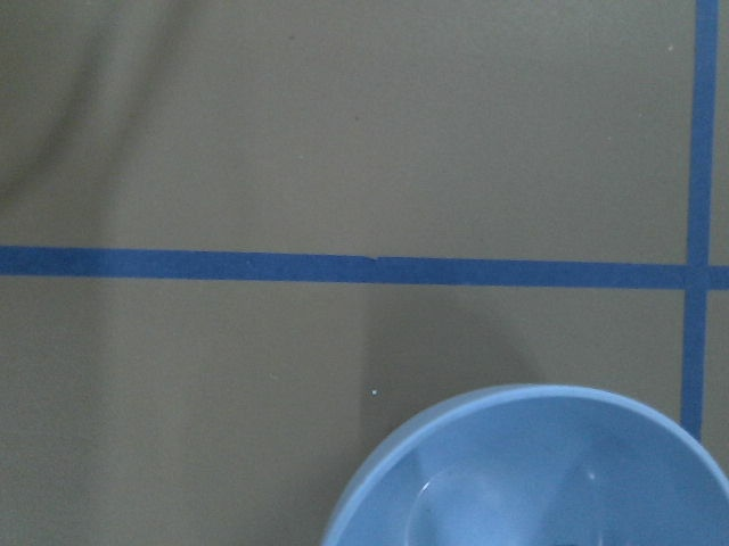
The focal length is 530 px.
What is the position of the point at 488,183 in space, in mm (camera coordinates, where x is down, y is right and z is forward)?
(-34, 46, 197)

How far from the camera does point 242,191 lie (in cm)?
18.4

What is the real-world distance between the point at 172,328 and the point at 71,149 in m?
0.068

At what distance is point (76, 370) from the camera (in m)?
0.178

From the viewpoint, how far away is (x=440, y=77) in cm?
19.2

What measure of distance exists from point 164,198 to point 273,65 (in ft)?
0.196

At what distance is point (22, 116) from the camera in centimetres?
17.3

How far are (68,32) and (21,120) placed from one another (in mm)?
33

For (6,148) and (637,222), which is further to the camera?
(637,222)

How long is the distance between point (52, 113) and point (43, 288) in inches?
2.29

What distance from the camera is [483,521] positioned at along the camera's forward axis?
0.627 feet

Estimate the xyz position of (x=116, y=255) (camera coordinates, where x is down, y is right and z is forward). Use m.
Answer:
(-0.007, -0.084, 0.179)

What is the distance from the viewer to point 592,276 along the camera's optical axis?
0.204 metres

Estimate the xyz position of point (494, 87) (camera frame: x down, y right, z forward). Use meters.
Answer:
(-0.070, 0.048, 0.196)

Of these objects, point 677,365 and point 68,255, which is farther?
point 677,365

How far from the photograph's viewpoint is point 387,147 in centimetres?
19.1

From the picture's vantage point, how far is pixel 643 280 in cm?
20.7

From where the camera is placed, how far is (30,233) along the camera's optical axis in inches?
6.88

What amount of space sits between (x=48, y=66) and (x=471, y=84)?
145 millimetres

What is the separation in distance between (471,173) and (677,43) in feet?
0.323
